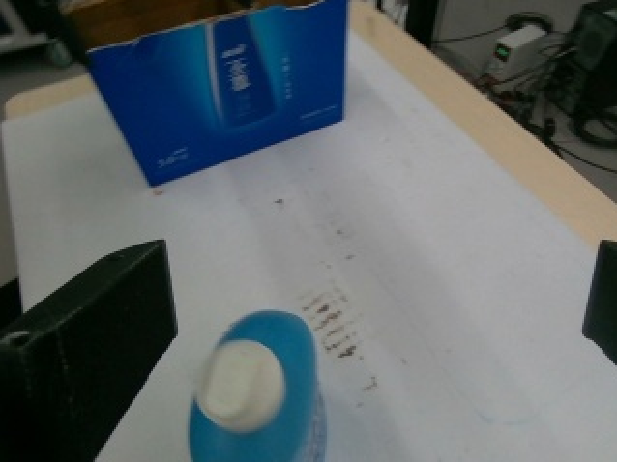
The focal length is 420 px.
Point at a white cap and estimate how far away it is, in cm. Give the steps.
Pixel: (242, 389)
Opposite edges: (228, 427), (258, 344)
Size in the image = sqrt((258 - 228)^2 + (427 - 344)^2) = 88 px
Actual size ≈ 3.0 cm
Depth = focal length * actual size / size in the image = 420 * 3.0 / 88 = 14.3 cm
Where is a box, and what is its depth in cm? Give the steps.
Pixel: (219, 74)
Opposite edges: (101, 91), (343, 91)
Size in the image = 343 - 101 = 242 px
Actual size ≈ 24.9 cm
Depth = focal length * actual size / size in the image = 420 * 24.9 / 242 = 43.2 cm
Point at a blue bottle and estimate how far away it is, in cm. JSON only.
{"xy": [260, 414], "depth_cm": 14.9}
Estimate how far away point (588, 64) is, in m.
1.361
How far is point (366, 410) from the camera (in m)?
0.324
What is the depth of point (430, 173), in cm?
47.2
